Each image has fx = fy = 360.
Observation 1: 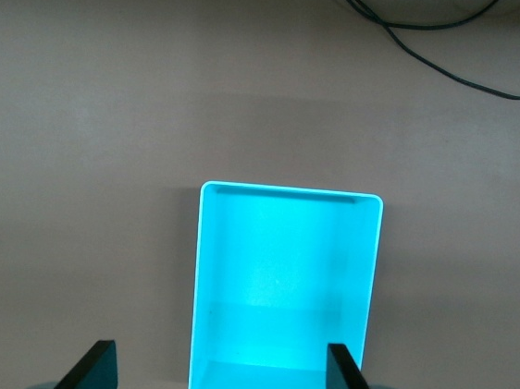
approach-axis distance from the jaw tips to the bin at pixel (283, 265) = 0.418 m.
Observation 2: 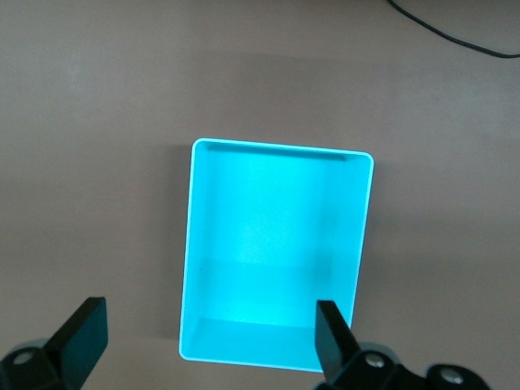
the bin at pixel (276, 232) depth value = 0.589 m.
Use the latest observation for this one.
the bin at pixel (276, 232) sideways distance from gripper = Right: 0.079 m.
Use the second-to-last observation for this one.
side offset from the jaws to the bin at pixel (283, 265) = Right: 0.072 m.
